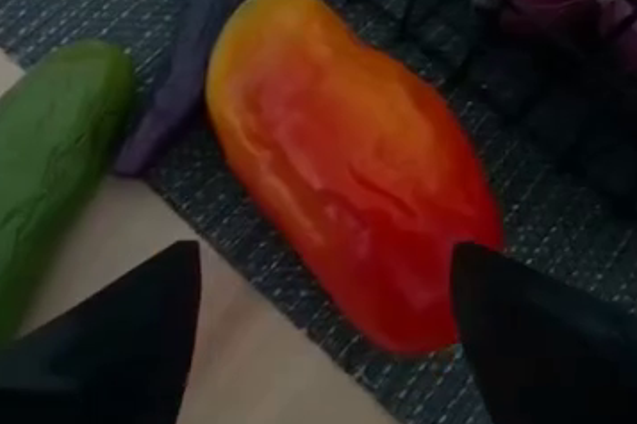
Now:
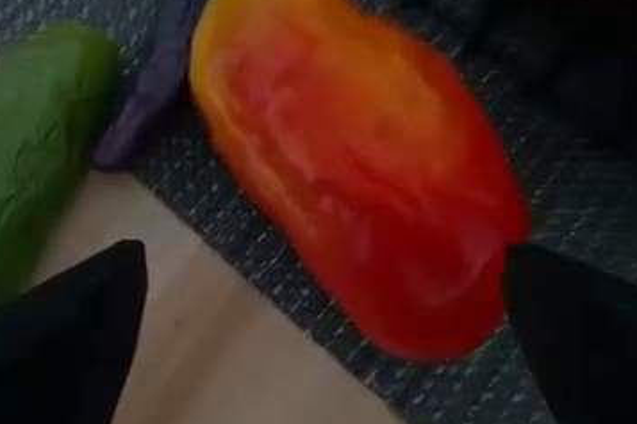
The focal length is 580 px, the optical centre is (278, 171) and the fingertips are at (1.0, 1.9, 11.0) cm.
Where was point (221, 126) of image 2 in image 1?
[234, 141]
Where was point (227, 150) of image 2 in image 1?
[239, 163]
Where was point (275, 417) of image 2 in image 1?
[273, 408]
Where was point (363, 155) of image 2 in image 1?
[364, 171]
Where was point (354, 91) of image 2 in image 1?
[356, 114]
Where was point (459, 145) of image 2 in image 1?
[446, 164]
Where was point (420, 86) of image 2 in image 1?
[412, 112]
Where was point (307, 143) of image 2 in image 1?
[315, 159]
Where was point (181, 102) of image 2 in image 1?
[195, 118]
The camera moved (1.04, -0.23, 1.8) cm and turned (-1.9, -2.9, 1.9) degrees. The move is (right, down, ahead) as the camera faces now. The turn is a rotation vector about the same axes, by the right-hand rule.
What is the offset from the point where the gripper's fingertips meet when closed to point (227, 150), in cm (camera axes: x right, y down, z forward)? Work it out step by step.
In image 1: (239, 163)
Lens distortion: small
Without the rotation = (239, 163) rotated by (1.9, 2.9, -1.9) degrees = (268, 145)
Disparity in x = 268 - 227 = 41 px
Pixels from centre = 268 - 278 = -10 px
Depth = (focal length · move right - pixels from centre · move ahead) / disparity = (580 · 1.04 - (-10) · 1.8) / 41 = (603.2 - (-18)) / 41 = 621.2 / 41 = 15.2 cm
Right of the camera = (x - centre x) · depth / focal length = (227 - 278) · 15.2 / 580 = -1.3 cm
Down from the camera = (y - centre y) · depth / focal length = (150 - 171) · 15.2 / 580 = -0.6 cm
Offset = (right, down, depth) - fingertips = (-1.3, -0.6, 15.2) - (1.0, 1.9, 11.0) = (-2.3, -2.5, 4.2) cm
Between the fingers? no
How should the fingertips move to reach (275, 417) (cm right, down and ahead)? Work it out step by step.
In image 1: (273, 408)
Lens distortion: small
Without the rotation = (273, 408) rotated by (1.9, 2.9, -1.9) degrees = (310, 386)
Disparity in x = 310 - 275 = 35 px
Pixels from centre = 310 - 278 = 32 px
Depth = (focal length · move right - pixels from centre · move ahead) / disparity = (580 · 1.04 - 32 · 1.8) / 35 = (603.2 - 57.6) / 35 = 545.6 / 35 = 15.6 cm
Right of the camera = (x - centre x) · depth / focal length = (275 - 278) · 15.6 / 580 = -0.1 cm
Down from the camera = (y - centre y) · depth / focal length = (417 - 171) · 15.6 / 580 = 6.6 cm
Offset = (right, down, depth) - fingertips = (-0.1, 6.6, 15.6) - (1.0, 1.9, 11.0) = (-1.1, 4.7, 4.6) cm
Between the fingers? no
